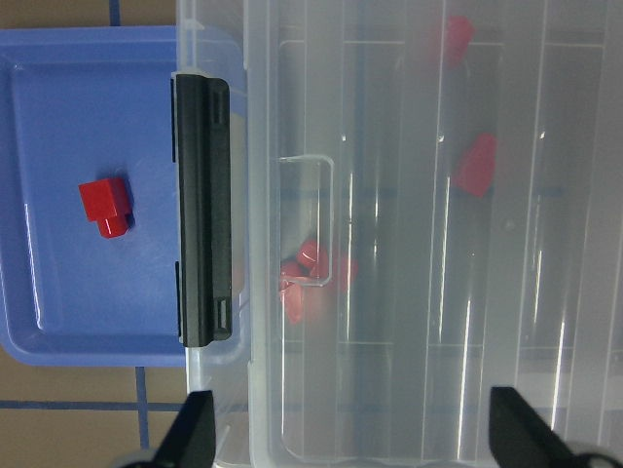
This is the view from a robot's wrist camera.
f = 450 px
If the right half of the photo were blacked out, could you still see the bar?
Yes
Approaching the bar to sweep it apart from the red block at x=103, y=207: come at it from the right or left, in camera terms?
Left
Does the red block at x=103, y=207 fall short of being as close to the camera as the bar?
Yes
